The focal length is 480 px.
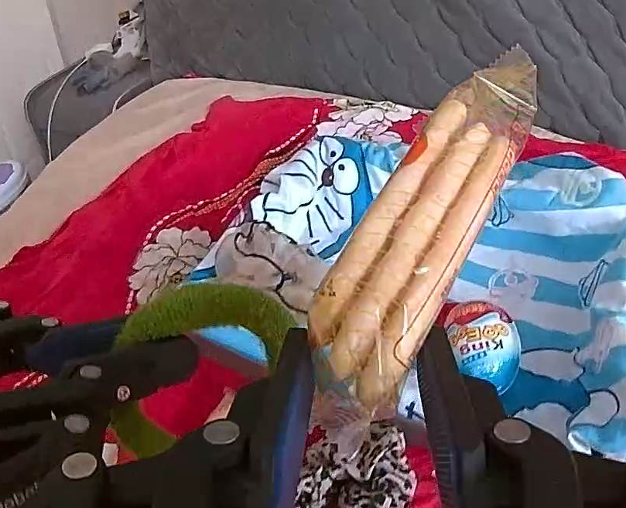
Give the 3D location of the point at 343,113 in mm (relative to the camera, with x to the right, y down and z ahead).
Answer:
(36, -170, 559)

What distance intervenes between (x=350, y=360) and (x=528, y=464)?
0.040 metres

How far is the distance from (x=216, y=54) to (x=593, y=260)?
65.8 cm

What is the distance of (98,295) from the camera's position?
1.326 ft

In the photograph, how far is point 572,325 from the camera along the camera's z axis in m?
0.297

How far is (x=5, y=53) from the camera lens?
3.974 ft

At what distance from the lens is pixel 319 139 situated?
459 millimetres

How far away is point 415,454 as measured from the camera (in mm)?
267

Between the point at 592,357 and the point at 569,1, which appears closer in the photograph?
the point at 592,357

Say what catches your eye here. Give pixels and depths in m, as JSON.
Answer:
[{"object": "foil egg", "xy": [482, 343], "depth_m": 0.261}, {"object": "leopard-print scrunchie", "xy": [343, 497], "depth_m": 0.238}]

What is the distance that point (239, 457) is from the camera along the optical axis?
0.256 feet

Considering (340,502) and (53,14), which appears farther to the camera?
(53,14)

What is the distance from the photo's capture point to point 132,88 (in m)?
0.828

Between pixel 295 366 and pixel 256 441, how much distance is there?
0.077 feet

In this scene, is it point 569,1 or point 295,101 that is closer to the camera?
point 569,1

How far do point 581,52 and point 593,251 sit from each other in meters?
0.297

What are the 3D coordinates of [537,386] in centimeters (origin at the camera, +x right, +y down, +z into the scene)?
(14.0, 8.7, 27.0)

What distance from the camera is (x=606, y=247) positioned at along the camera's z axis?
31.2 cm
